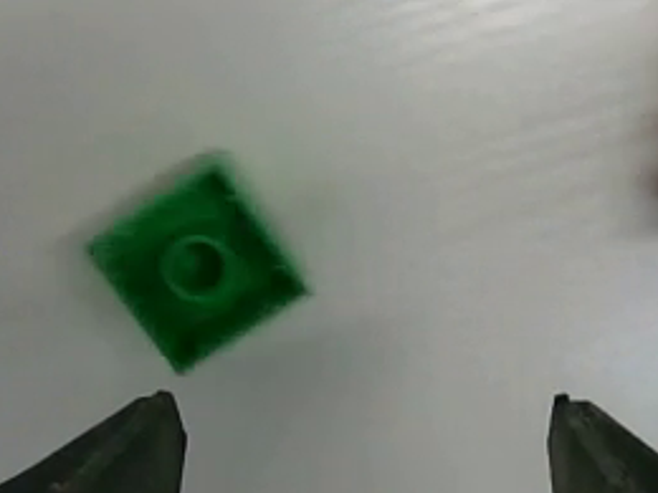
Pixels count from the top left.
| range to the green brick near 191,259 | 19.4cm. |
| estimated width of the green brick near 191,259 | 3.1cm. |
